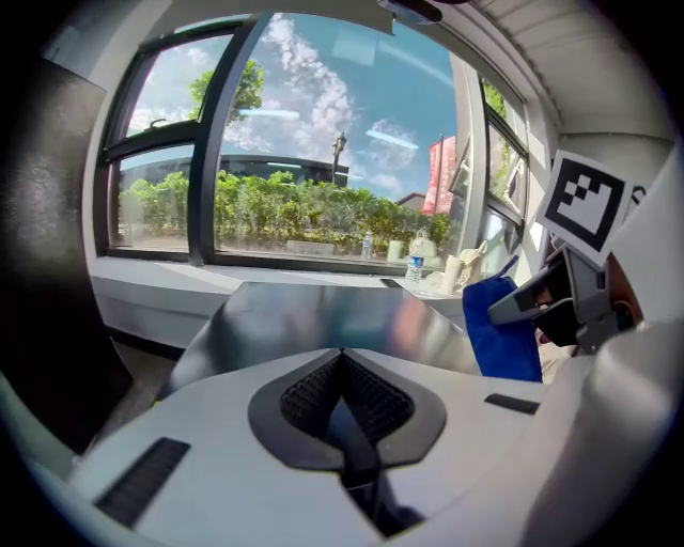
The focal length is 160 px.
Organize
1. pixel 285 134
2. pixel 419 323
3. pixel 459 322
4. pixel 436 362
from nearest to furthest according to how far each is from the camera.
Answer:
pixel 436 362 < pixel 419 323 < pixel 285 134 < pixel 459 322

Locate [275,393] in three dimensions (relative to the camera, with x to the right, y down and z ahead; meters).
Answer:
(-0.027, 0.051, 0.055)

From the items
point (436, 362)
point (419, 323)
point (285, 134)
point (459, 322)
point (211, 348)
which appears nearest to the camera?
point (211, 348)

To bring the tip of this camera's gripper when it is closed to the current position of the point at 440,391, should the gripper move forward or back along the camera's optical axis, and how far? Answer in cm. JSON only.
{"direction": "back", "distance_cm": 5.8}

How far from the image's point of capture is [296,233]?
0.82 metres

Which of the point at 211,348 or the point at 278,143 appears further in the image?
the point at 278,143

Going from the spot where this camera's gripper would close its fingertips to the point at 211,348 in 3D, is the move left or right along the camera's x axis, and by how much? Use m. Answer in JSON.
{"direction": "left", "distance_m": 0.159}

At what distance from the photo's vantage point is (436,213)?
0.98 m

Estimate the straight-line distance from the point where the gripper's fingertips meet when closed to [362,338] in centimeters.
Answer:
11.8

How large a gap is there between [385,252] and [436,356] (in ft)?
2.75

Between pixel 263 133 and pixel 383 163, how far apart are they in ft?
2.16

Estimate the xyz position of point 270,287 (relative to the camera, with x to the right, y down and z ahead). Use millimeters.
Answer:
(-150, 37, 331)

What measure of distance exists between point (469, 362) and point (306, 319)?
9.83 inches

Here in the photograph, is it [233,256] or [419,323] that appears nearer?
[419,323]

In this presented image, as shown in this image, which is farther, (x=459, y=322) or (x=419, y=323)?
(x=459, y=322)

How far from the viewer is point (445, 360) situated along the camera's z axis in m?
0.18

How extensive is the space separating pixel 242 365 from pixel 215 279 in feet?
1.82

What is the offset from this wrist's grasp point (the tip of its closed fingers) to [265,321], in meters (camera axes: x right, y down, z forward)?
(-0.120, 0.021, 0.112)

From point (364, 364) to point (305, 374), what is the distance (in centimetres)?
3.4

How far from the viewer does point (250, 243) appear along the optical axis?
779 mm

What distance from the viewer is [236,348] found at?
160mm

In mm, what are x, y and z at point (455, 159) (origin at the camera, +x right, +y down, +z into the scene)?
(841, -814, 895)

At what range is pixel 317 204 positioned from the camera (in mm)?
801

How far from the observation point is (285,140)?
65.5 cm

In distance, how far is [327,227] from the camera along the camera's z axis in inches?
33.46

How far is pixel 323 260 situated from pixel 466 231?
1.08 meters

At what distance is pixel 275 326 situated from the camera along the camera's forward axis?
0.703 feet
